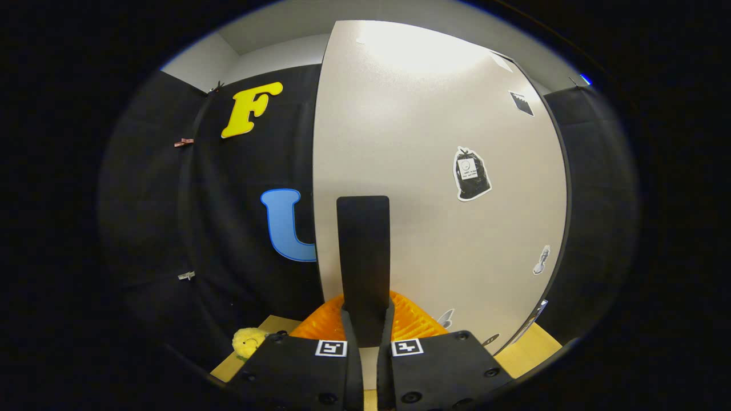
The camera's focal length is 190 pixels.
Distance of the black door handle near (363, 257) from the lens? It's roughly 4.0in from the lens.
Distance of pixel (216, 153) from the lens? It's roughly 20.4in from the lens.
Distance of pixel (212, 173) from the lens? It's roughly 20.5in from the lens.
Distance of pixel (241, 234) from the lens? It's roughly 21.8in from the lens.
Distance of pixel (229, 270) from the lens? It's roughly 21.6in from the lens.
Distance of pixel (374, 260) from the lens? It's roughly 4.0in from the lens.
